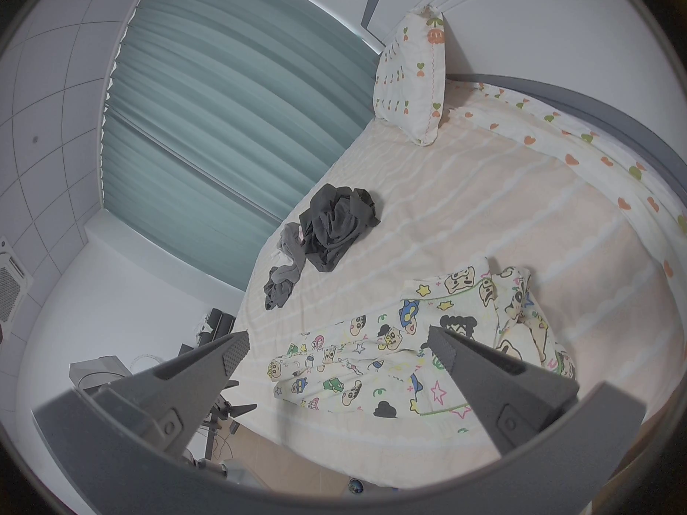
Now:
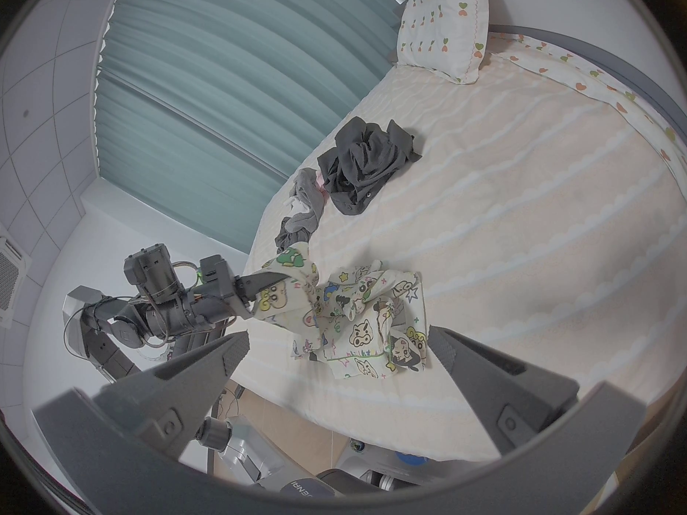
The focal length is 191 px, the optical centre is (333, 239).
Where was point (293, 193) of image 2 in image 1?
[279, 246]
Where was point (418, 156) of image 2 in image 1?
[377, 221]
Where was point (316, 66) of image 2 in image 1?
[304, 119]
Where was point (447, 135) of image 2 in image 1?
[401, 203]
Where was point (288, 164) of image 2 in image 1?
[280, 208]
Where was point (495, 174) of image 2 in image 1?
[431, 246]
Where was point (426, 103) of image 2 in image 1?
[390, 165]
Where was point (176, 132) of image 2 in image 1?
[177, 176]
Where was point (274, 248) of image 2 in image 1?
[263, 295]
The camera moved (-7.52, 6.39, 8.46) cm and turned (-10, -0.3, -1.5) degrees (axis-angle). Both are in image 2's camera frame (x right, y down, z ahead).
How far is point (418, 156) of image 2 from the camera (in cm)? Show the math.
Match in image 1: (377, 221)
Lens distortion: too large to triangulate
Depth ≈ 40.3 cm
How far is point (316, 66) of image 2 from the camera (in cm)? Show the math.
Match in image 1: (304, 119)
Lens distortion: too large to triangulate
Depth ≈ 104.4 cm
